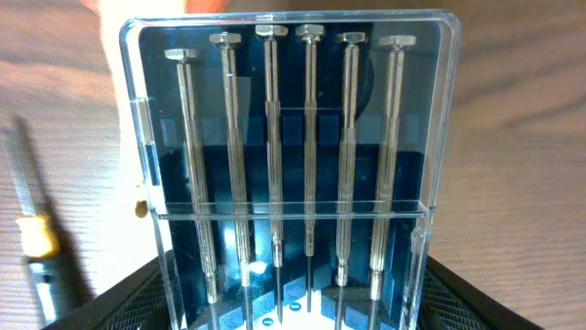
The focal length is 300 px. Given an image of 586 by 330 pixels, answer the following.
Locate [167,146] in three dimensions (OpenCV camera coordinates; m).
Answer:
(-0.031, -0.004, 0.073)

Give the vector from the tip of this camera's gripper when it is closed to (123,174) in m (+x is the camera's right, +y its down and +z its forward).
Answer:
(-0.094, -0.029, 0.072)

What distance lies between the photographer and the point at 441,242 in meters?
0.183

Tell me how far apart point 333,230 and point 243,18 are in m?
0.058

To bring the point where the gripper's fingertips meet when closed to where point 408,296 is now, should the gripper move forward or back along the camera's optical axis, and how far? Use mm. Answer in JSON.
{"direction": "back", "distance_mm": 18}

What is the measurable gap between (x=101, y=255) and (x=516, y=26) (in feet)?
0.868

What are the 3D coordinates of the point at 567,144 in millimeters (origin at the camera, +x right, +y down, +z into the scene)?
(157, -11, 167)

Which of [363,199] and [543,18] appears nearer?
[363,199]

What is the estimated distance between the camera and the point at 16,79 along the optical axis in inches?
5.96

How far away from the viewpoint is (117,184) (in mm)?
168

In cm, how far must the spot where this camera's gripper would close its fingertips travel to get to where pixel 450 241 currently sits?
13.3

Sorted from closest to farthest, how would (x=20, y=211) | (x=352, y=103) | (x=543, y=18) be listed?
(x=352, y=103)
(x=543, y=18)
(x=20, y=211)

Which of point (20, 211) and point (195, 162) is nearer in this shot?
point (195, 162)

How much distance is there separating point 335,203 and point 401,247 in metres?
0.022

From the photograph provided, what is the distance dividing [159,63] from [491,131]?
0.171 meters

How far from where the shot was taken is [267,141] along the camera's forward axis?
0.073 metres

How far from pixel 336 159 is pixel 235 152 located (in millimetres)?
25

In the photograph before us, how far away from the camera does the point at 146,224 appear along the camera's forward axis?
0.175 metres

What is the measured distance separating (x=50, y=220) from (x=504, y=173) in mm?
267

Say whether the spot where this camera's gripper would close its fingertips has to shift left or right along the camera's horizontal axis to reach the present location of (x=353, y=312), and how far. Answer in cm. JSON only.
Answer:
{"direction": "right", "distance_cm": 1.9}

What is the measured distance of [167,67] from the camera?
0.227 feet

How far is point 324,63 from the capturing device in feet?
0.224

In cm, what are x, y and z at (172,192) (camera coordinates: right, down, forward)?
(-3.0, 0.7, 7.6)

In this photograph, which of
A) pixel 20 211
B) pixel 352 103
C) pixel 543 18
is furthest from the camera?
pixel 20 211

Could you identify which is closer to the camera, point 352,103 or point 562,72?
point 352,103

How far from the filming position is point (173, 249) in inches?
3.07

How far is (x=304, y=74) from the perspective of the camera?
0.069 metres
